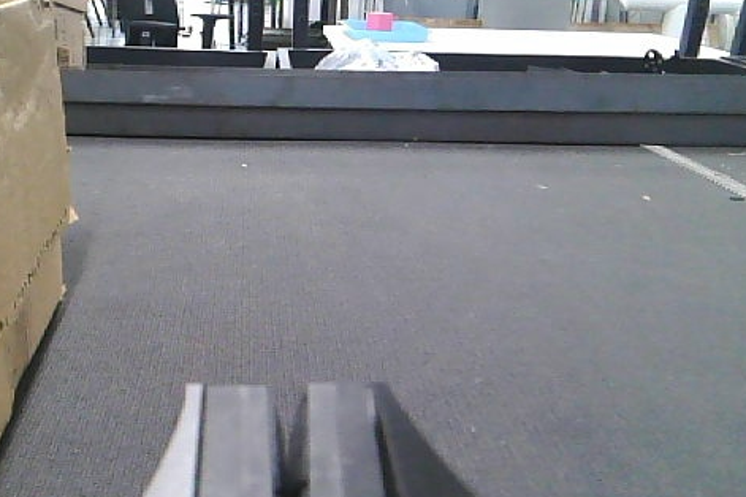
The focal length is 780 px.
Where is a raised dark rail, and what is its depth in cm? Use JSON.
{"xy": [412, 97], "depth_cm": 91.9}
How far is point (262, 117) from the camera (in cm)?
92.6
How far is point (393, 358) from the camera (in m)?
0.459
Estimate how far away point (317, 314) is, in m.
0.511
